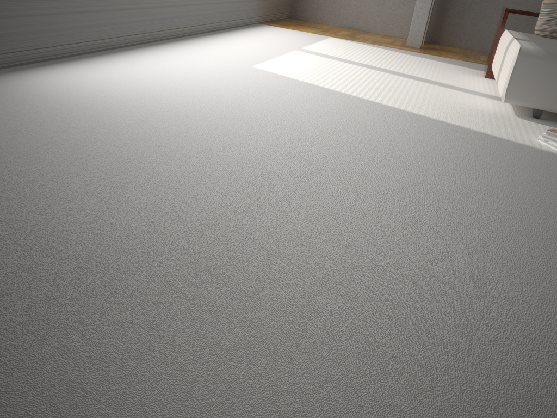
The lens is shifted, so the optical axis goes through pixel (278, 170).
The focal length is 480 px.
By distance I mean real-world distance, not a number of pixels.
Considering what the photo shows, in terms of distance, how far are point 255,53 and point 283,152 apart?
2.60 m

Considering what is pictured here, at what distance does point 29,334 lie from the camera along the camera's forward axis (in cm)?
111

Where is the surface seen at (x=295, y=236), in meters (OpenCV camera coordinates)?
(0.06, 0.23, 1.66)

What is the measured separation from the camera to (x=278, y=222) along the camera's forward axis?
5.70 feet

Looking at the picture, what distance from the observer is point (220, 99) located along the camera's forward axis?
308 cm

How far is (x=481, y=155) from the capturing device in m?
2.74

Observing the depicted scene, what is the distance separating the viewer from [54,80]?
2.99 m

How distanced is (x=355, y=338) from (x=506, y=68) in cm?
323

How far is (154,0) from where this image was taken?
14.5 feet

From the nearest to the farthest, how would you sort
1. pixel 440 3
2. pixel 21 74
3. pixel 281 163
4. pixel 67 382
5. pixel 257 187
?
pixel 67 382
pixel 257 187
pixel 281 163
pixel 21 74
pixel 440 3

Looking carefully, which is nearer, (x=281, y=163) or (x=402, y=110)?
(x=281, y=163)

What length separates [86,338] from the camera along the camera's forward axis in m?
1.12

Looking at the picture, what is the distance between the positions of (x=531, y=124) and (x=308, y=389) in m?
3.17

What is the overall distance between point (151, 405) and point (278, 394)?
10.6 inches

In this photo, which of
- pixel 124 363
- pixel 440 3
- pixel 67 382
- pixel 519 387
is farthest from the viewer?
pixel 440 3

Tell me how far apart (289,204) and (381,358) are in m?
0.79

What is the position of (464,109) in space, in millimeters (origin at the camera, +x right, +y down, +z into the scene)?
(1428, -467, 3696)

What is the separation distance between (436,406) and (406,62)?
4771 mm

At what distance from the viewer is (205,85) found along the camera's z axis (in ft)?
11.0

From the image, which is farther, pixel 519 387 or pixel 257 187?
pixel 257 187

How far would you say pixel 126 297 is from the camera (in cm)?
127

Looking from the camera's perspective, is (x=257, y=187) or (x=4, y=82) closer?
(x=257, y=187)

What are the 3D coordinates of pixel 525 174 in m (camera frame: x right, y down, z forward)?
(1.30, 0.02, 2.53)
